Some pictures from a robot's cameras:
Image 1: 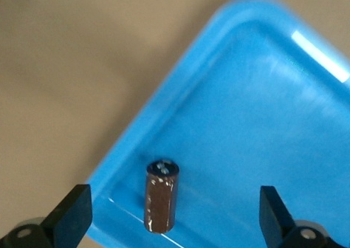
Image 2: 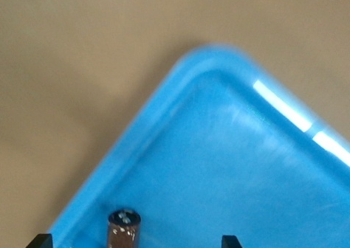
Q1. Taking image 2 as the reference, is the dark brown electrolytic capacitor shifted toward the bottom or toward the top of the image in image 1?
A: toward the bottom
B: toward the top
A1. B

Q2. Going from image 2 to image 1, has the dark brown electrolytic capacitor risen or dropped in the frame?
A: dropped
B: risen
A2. B

